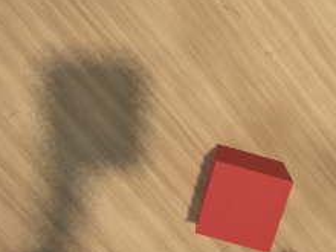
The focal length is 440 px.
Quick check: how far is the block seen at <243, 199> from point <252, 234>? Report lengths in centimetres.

1.9 cm.

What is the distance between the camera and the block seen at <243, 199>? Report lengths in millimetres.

207 mm.

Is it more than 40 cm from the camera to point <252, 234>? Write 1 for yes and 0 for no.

0

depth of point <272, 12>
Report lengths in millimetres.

227 mm.

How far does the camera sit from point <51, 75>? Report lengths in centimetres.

24.8 cm.

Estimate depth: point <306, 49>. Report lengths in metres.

0.228 m.

